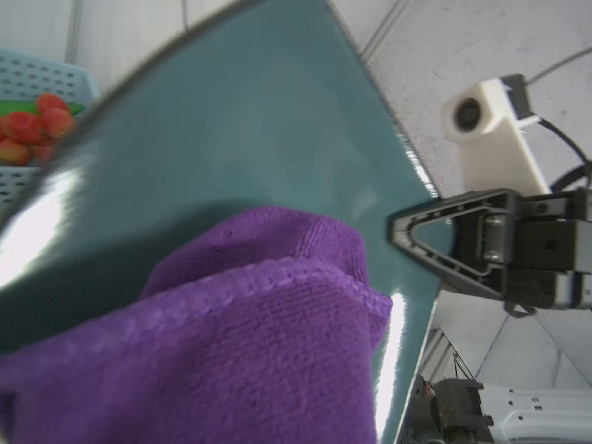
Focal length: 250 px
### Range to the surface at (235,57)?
Approx. 8.1 centimetres.

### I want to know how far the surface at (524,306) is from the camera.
Approx. 14.7 centimetres.

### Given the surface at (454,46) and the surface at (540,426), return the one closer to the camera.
The surface at (540,426).

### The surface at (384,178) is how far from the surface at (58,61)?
Approx. 50.2 centimetres.

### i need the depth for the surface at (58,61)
Approx. 35.8 centimetres.

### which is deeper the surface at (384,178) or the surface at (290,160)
The surface at (384,178).

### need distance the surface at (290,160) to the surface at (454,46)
Approx. 74.2 centimetres.

